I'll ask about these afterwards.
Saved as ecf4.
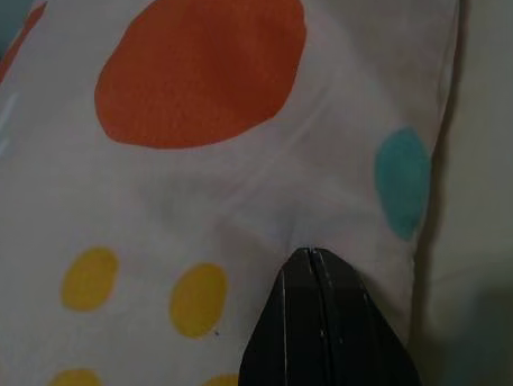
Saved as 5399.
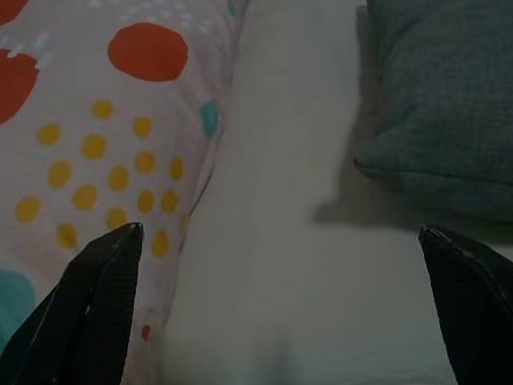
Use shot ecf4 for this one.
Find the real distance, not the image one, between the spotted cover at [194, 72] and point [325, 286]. about 7 cm
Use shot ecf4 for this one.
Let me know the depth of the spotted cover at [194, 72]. about 13 cm
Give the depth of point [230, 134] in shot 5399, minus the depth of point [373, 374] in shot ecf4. 35 cm
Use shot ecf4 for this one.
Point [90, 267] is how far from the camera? about 11 cm
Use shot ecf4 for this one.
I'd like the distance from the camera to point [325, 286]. about 9 cm
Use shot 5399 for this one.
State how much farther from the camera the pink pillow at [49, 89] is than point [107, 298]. about 21 cm
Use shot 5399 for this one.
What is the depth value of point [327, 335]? about 34 cm
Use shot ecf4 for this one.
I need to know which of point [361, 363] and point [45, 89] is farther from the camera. point [45, 89]
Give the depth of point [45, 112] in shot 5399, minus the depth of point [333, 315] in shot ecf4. 21 cm
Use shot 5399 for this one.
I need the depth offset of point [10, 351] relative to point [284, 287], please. about -28 cm
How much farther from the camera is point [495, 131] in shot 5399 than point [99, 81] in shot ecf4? 13 cm
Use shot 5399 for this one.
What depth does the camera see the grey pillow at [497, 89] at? about 27 cm
